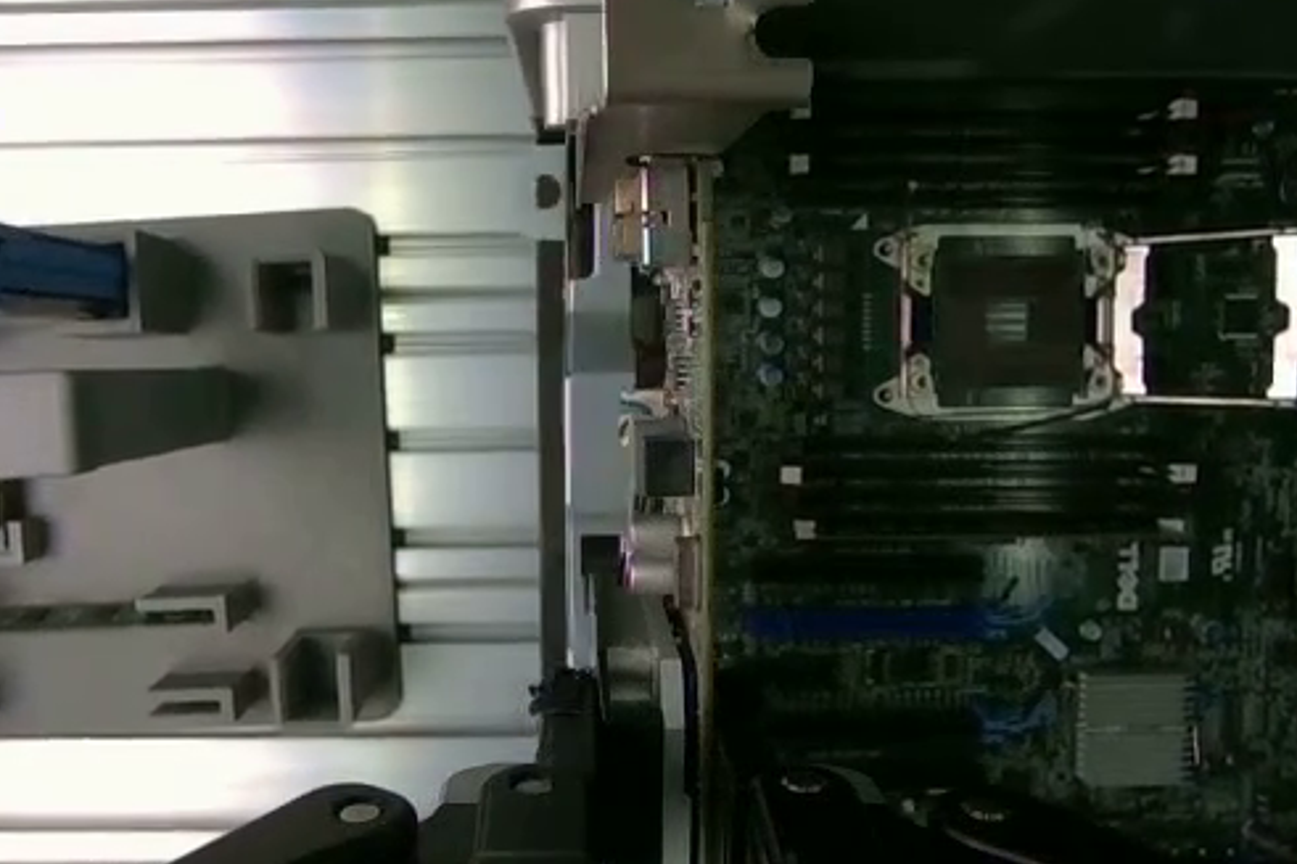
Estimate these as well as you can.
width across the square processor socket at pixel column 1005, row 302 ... 3 in
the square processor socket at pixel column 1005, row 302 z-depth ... 16 in
